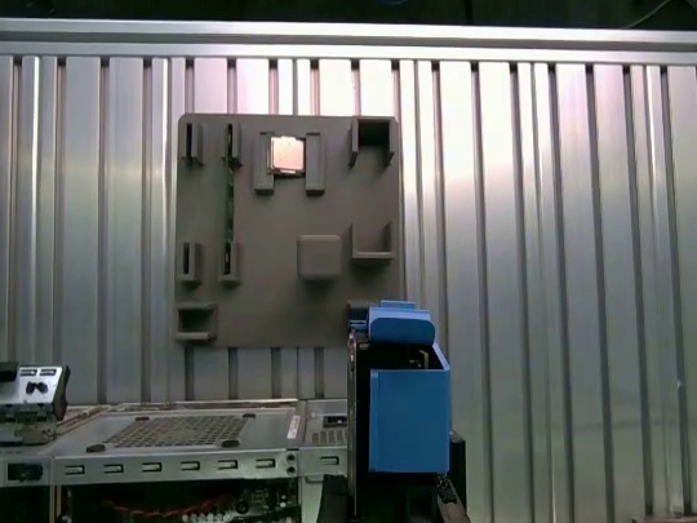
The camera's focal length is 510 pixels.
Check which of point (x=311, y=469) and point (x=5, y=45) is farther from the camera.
Point (x=5, y=45).
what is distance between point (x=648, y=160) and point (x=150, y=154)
Around 49 centimetres.
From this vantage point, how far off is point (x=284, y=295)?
Around 47 centimetres.
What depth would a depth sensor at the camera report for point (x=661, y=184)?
Around 51 centimetres.
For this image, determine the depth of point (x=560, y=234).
Around 50 centimetres.
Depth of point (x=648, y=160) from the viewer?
Around 51 centimetres.
